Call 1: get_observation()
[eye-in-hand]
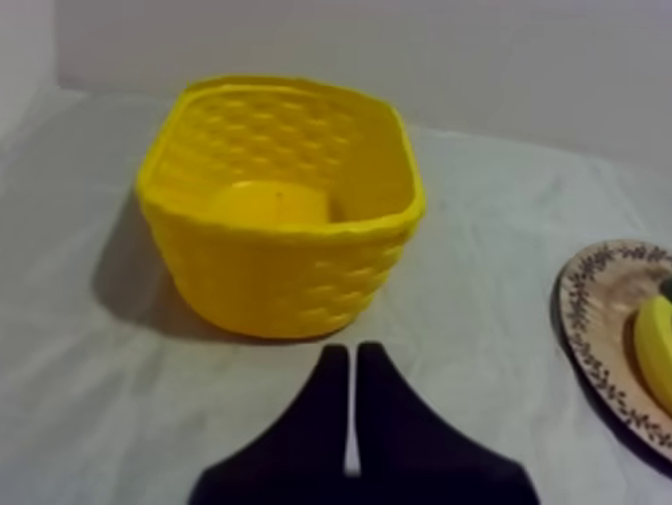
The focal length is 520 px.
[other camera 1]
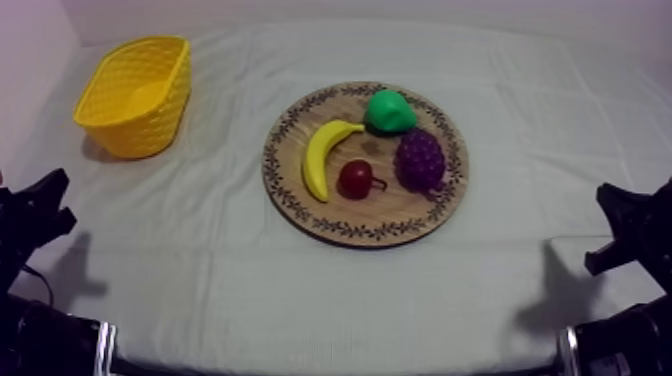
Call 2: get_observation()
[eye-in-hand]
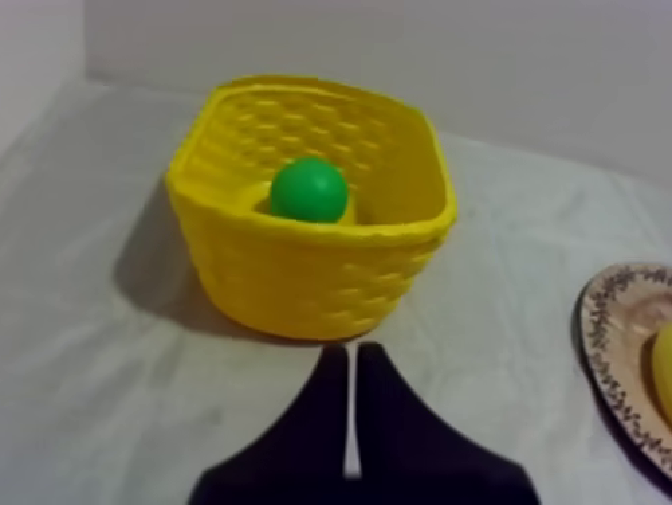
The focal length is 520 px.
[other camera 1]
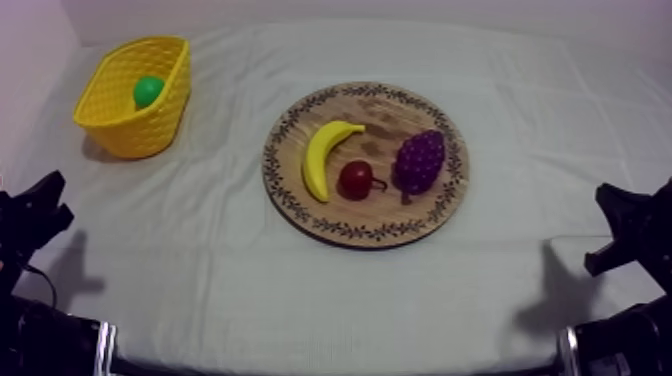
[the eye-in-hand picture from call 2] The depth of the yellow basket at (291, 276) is 311 millimeters.
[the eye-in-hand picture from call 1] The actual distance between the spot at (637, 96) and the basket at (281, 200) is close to 580 millimeters.
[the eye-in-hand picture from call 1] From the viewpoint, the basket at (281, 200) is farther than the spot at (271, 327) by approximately 162 millimeters.
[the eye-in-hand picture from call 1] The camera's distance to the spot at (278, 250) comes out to 299 millimeters.
